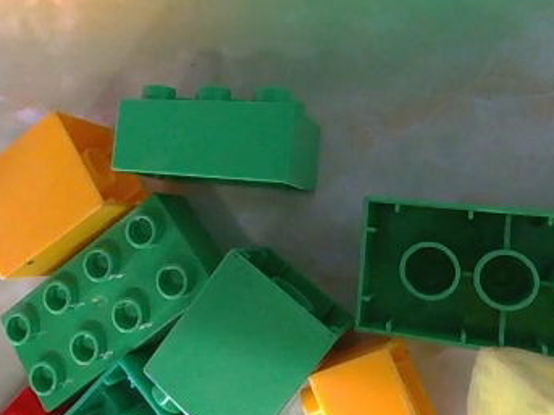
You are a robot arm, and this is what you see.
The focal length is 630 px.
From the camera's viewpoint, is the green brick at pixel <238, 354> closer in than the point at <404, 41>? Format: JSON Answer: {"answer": true}
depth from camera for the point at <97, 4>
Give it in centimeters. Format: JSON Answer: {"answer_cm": 20.1}
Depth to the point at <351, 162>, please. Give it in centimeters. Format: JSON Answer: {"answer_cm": 17.7}
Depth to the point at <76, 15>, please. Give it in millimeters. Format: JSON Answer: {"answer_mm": 203}
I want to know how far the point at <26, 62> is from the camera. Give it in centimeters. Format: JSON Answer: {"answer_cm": 20.8}
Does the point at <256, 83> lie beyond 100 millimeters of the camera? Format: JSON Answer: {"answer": true}
